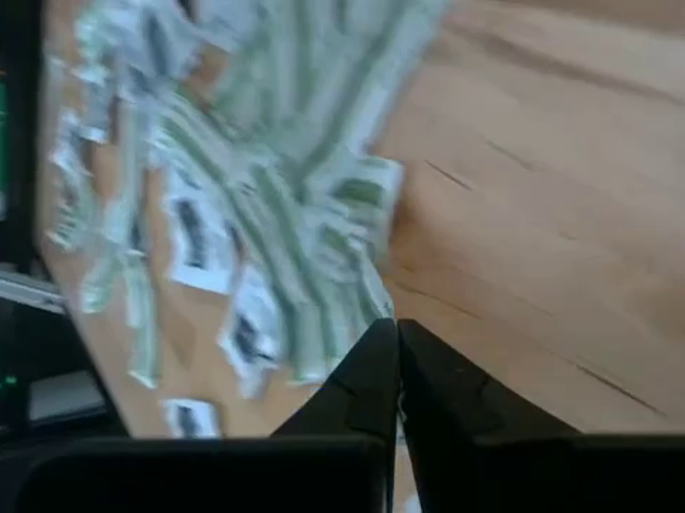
How far back from the lens is the surface at (306, 254) (cm)? Round it. Number only.

17

Check whether the distance from the camera to the surface at (157, 150) exceeds 60 centimetres. Write 1 for yes and 0 for no.

0

Give me the difference in range between the surface at (40, 29) and the surface at (251, 248), the first being farther. In cm, please. Round it. Number only.

23

How far does the camera sit from the surface at (396, 341) (cm)? Round it. Number only.

9

Would you say the surface at (471, 128) or the surface at (96, 264) is farther from the camera?

surface at (96, 264)

Let me check the distance from the surface at (251, 248) to the surface at (471, 128). In cm, please. Round it. Number only.

11

